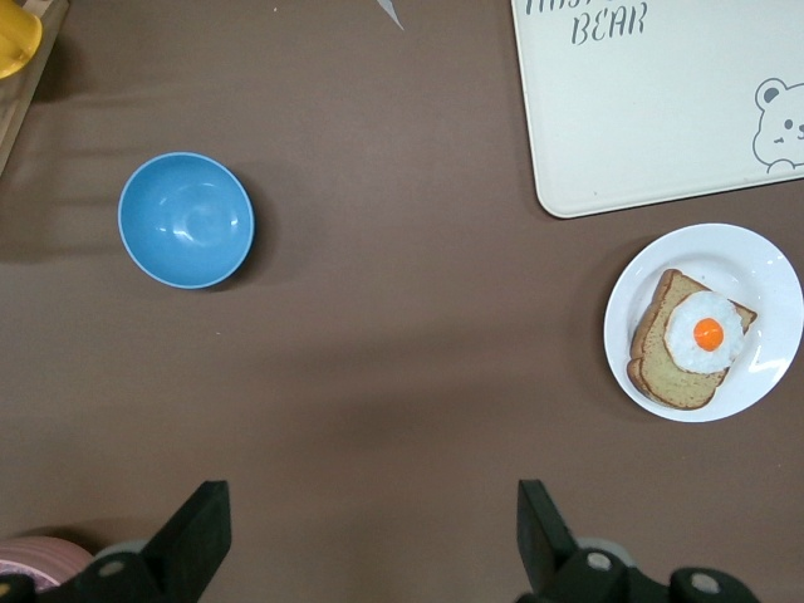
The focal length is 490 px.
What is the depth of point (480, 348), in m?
0.561
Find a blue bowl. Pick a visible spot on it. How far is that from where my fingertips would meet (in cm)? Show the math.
Where the fingertips would meet: at (375, 491), depth ≈ 16.4 cm
Blue bowl: at (187, 221), depth ≈ 52.7 cm
Ahead = object depth − fingertip depth = 52.7 − 16.4 = 36.3 cm
Right of the fingertips ≈ -22.7 cm
Down from the fingertips ≈ -15.5 cm
Total distance = √(ahead² + right² + down²) = √(36.3² + (-22.7)² + (-15.5)²) = 45.5 cm
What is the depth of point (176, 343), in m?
0.553
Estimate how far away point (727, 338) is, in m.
0.529
